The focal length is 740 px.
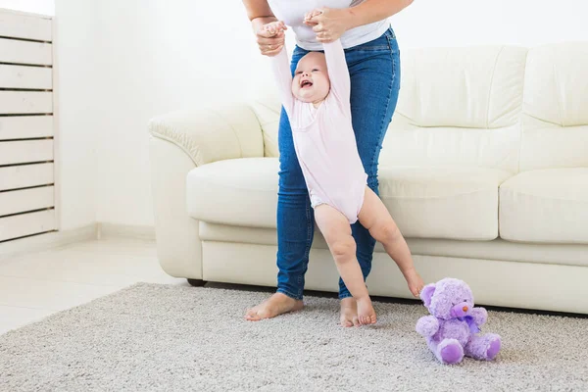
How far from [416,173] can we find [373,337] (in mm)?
516

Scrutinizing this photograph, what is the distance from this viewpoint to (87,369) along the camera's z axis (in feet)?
5.32

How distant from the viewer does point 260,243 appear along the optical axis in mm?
2277

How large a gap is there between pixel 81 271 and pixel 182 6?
4.19ft

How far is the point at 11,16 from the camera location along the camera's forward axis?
9.63 feet

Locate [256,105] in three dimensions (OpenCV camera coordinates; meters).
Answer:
(-0.14, -0.34, 2.81)

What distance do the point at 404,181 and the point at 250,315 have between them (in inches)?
22.1

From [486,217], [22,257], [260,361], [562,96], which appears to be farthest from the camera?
[22,257]

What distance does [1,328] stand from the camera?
201cm

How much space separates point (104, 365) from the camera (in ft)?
5.42

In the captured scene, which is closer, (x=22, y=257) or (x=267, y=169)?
(x=267, y=169)

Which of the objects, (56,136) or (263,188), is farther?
(56,136)

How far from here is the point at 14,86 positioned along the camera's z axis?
2969 millimetres

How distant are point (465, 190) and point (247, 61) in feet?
4.87

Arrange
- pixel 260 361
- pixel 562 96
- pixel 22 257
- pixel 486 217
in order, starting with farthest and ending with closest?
pixel 22 257, pixel 562 96, pixel 486 217, pixel 260 361

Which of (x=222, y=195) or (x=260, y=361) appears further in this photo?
(x=222, y=195)

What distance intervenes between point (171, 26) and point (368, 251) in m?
1.73

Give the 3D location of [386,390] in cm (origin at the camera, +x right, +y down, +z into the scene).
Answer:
(19, 39, 148)

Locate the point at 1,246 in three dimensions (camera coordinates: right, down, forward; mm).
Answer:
(-1170, 202, 2967)

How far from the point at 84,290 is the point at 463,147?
1.36m

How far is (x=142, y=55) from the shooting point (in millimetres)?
3373

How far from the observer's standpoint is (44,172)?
317cm

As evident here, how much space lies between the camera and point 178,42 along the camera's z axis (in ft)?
10.8
